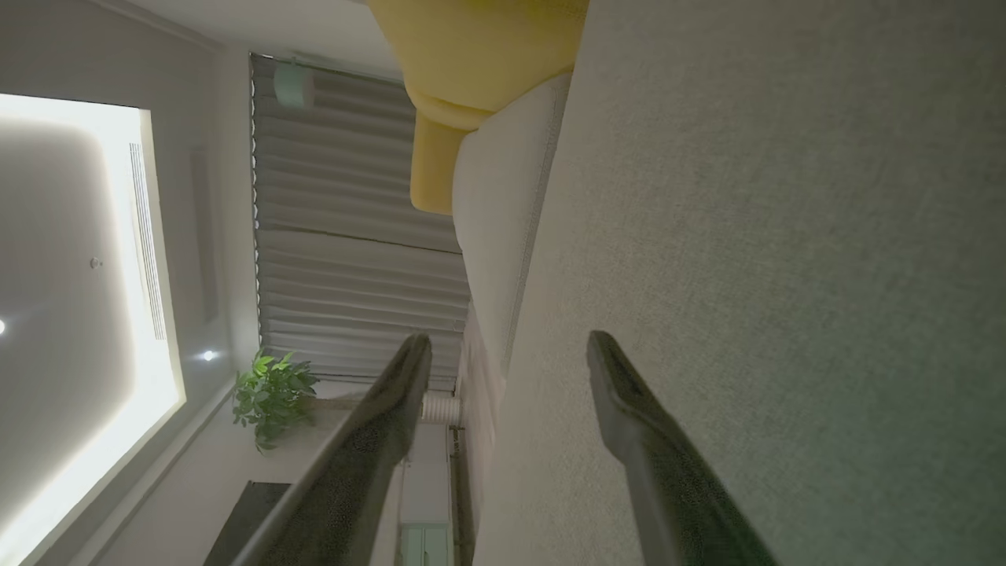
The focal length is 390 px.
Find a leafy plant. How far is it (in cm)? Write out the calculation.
Pixel: (273, 390)
Edge pixels: (251, 369), (298, 423)
Span in pixels = sqrt((298 - 251)^2 + (423 - 369)^2) = 72 px
Physical span: about 62.4 cm
Depth = focal length * physical span / span in pixels = 390 * 62.4 / 72 = 338.0 cm
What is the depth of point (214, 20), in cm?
219.3
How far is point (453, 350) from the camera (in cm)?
437.3
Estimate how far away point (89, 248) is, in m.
2.274
